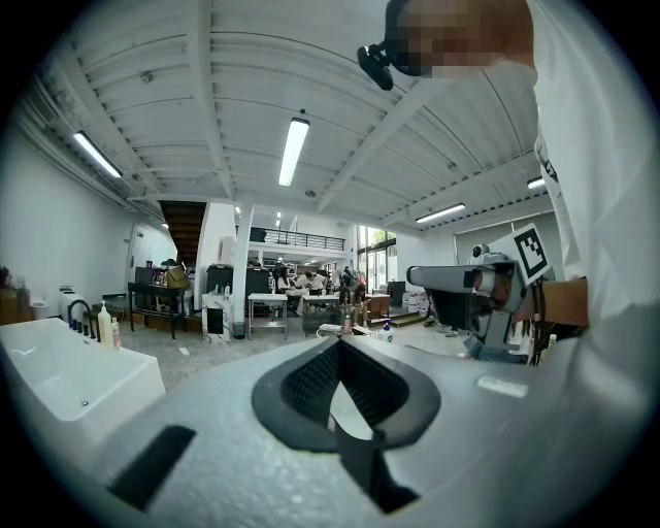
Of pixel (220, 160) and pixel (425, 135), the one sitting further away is pixel (220, 160).
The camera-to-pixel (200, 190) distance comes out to 8.4 feet.
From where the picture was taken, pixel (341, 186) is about 8.4 feet away.
